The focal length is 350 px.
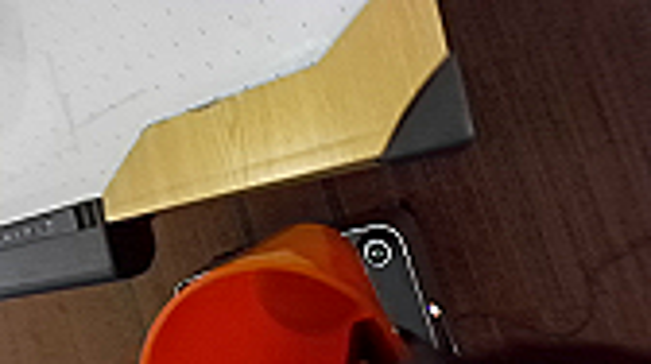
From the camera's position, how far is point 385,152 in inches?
7.98

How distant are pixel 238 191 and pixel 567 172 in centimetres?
84.2

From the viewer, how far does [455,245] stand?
91.6cm

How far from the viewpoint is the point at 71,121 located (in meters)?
0.313

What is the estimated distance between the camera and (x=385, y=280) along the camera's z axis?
708mm

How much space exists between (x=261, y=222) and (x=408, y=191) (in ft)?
1.566

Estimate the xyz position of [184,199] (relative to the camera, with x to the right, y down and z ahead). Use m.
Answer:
(-0.098, 0.012, 0.245)

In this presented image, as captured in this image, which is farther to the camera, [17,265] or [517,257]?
[517,257]

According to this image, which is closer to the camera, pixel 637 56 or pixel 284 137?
pixel 284 137

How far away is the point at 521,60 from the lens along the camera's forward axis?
2.698ft

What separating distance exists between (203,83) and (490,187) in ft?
2.617

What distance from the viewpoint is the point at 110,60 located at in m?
0.293

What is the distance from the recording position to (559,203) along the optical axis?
822 mm

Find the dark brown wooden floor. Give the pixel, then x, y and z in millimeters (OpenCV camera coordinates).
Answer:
[552, 195], at (536, 32, 826)

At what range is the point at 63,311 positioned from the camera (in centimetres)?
150.5

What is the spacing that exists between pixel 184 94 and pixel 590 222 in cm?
91.2

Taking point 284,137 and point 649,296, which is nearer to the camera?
point 284,137

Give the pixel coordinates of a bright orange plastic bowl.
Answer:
(273, 311)

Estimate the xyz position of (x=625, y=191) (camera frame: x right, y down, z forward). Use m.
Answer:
(0.668, 0.021, 0.776)
